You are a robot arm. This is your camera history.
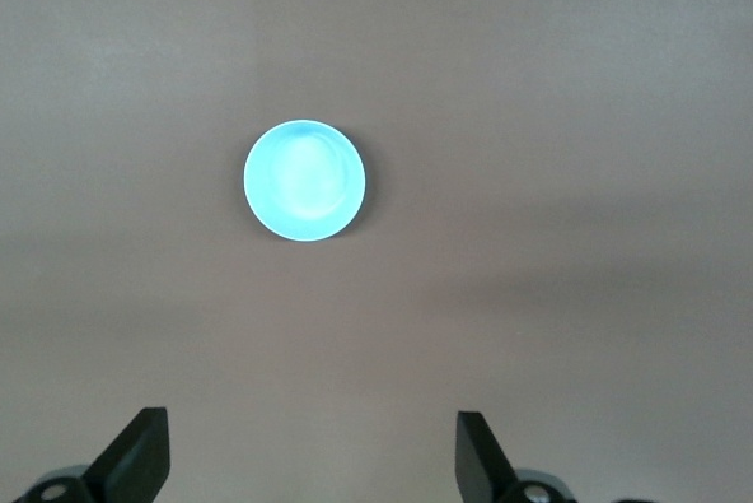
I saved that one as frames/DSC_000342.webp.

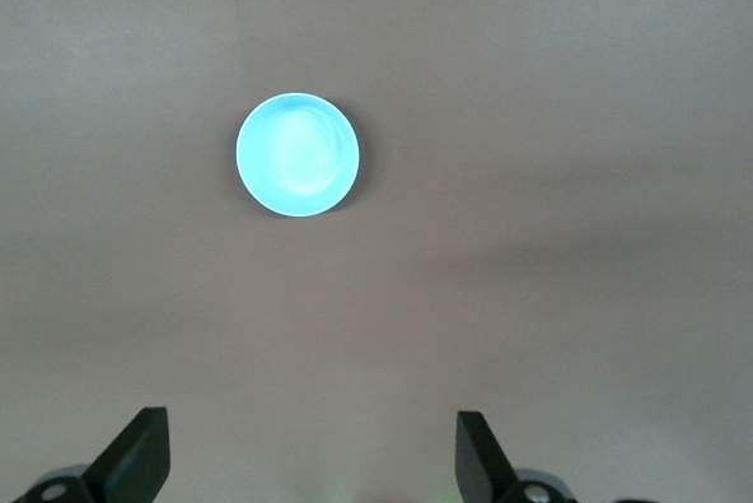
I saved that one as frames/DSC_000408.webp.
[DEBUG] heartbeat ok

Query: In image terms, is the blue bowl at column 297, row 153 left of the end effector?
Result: Yes
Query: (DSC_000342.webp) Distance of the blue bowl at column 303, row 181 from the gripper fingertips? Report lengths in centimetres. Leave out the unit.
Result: 38.6
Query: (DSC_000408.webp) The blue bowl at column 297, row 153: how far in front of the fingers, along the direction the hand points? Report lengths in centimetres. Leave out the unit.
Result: 37.0
